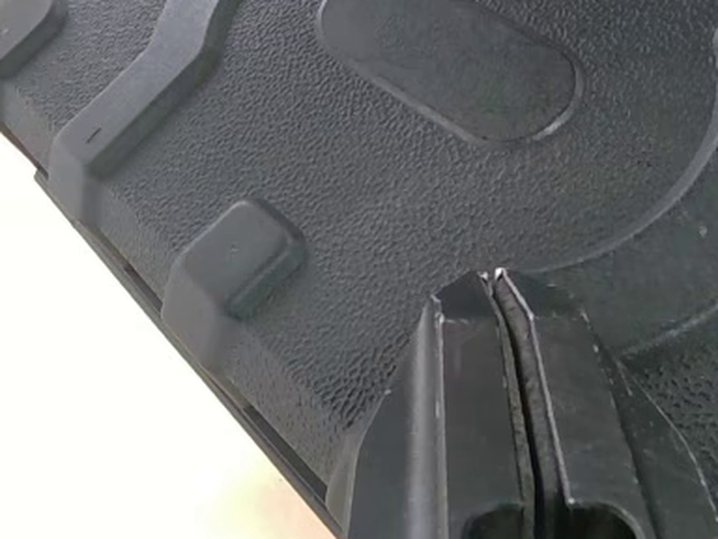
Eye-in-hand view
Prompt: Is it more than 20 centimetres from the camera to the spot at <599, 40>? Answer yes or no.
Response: no

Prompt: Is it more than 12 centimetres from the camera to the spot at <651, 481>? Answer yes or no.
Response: no

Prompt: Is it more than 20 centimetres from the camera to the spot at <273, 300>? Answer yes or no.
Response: no

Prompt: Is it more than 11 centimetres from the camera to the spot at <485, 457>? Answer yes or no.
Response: no

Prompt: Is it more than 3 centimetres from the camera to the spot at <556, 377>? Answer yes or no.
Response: yes

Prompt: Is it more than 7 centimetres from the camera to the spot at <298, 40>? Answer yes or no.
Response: yes

